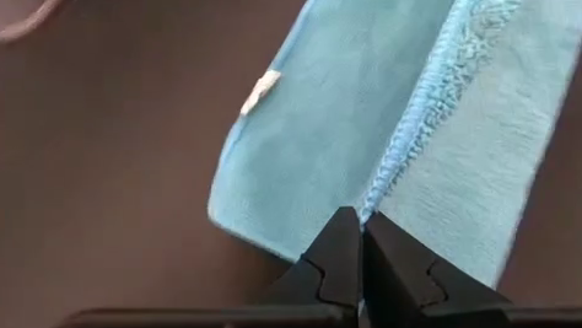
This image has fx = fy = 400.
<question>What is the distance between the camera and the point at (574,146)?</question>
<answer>204 millimetres</answer>
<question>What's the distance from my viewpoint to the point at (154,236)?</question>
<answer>183 millimetres</answer>
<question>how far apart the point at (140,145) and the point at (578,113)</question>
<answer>232 millimetres</answer>
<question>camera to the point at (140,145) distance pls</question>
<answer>191 millimetres</answer>
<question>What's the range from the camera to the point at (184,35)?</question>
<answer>203 millimetres</answer>
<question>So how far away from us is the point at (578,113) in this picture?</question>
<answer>208 millimetres</answer>
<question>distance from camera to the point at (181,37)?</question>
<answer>202 millimetres</answer>
